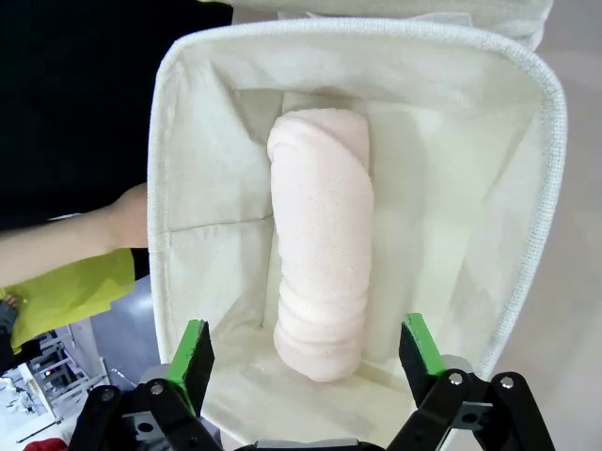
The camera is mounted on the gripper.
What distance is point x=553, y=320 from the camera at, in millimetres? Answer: around 209 millimetres
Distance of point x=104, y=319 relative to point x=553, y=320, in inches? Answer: around 117.8 inches
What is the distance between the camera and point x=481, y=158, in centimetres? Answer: around 21.4 centimetres
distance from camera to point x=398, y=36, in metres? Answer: around 0.119 metres
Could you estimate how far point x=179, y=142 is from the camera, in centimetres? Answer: around 21.1 centimetres
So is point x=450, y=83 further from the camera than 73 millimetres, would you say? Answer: yep
